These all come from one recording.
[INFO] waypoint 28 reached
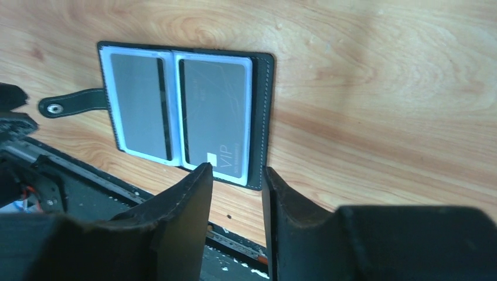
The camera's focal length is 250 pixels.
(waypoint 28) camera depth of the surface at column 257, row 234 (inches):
8.9
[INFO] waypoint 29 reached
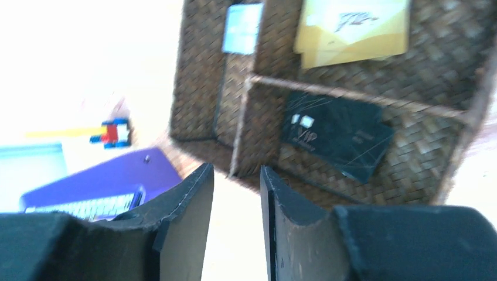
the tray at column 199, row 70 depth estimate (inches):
11.9
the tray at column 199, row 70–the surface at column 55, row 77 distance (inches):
19.5
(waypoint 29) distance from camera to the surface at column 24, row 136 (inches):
17.3
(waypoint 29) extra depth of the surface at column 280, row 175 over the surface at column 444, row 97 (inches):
3.1
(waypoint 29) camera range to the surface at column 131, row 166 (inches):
15.8
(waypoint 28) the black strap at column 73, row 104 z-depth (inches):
8.8
